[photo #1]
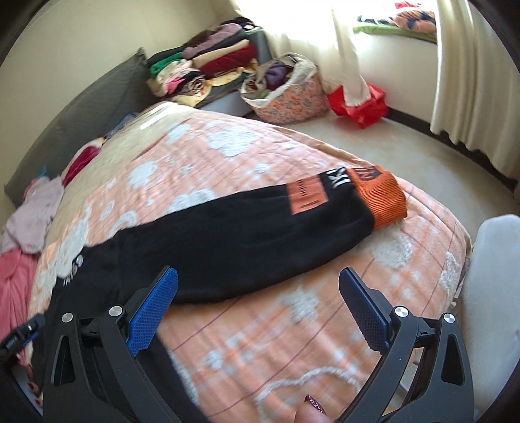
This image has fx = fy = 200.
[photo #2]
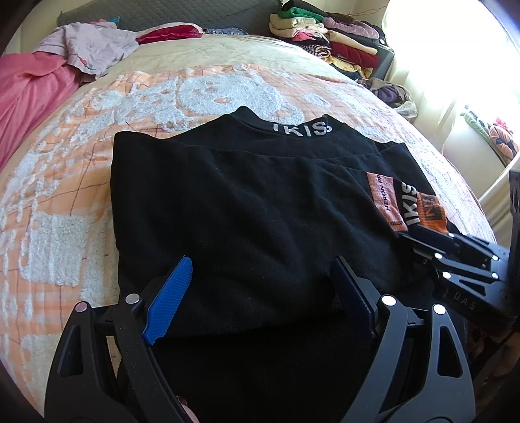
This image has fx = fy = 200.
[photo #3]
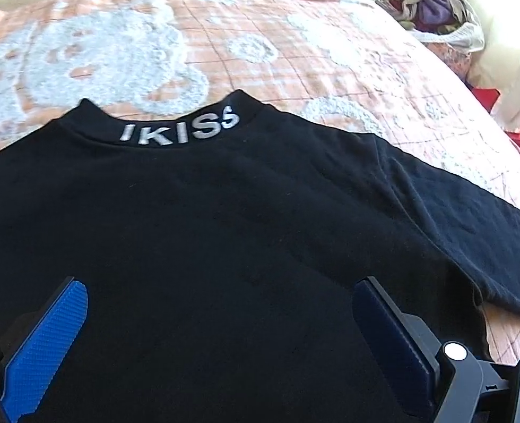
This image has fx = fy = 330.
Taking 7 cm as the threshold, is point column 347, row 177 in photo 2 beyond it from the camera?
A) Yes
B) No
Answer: A
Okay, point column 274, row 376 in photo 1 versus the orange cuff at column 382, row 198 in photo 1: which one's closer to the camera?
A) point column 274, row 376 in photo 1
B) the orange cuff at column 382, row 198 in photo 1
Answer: A
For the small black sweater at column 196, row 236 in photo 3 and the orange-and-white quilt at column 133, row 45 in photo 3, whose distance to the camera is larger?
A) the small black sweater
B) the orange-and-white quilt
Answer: B
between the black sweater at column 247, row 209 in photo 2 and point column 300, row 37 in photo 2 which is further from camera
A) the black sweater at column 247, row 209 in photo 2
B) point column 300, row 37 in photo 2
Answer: B
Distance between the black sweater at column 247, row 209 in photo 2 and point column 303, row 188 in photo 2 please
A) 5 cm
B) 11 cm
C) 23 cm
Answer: A
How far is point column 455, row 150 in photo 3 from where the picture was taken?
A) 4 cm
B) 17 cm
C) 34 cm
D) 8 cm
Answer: C
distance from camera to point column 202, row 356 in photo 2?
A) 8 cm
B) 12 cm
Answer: A
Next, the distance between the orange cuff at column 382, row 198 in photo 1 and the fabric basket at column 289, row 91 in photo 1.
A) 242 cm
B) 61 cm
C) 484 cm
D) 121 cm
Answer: D
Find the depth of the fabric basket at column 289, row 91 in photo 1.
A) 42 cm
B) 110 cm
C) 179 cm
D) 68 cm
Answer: B
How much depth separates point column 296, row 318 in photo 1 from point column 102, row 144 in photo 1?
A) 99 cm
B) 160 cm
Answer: A
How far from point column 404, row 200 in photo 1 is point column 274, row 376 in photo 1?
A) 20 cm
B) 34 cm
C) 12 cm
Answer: A
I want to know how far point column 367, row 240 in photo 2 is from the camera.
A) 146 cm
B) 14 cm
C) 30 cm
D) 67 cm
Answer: B
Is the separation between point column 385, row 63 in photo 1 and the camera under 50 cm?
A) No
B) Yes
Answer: A
